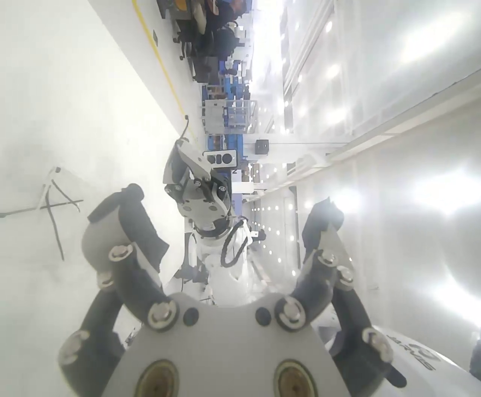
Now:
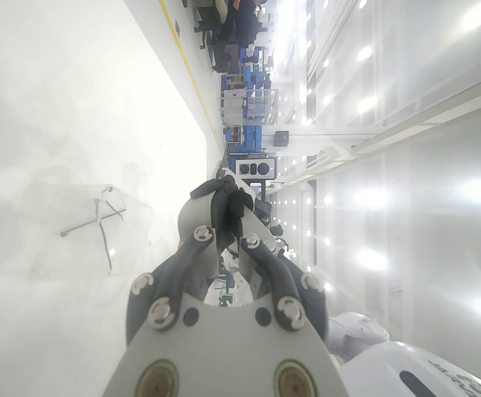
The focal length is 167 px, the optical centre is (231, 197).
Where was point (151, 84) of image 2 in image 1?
[116, 79]
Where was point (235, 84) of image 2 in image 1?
[215, 94]
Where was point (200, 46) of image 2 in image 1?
[180, 57]
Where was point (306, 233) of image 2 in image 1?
[290, 238]
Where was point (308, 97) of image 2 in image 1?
[285, 109]
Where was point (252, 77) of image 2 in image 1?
[232, 88]
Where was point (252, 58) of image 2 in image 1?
[231, 70]
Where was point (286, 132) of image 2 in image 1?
[266, 141]
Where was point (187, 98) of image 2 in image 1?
[167, 106]
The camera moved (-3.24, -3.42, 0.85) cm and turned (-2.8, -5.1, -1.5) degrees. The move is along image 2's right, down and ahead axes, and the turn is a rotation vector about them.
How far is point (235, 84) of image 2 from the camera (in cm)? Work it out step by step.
Same point in image 1: (215, 94)
Lens distortion: small
Without the rotation = (215, 94) rotated by (2.8, 5.1, 1.5) degrees = (233, 83)
Disparity in x = 233 - 235 = -2 px, too small to triangulate
Depth by eye ≈ 471.7 cm
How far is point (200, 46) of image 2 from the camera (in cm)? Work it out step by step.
Same point in image 1: (180, 57)
Lens distortion: small
Without the rotation = (180, 57) rotated by (2.8, 5.1, 1.5) degrees = (198, 45)
Disparity in x = 198 - 200 = -2 px, too small to triangulate
Depth by eye ≈ 275.0 cm
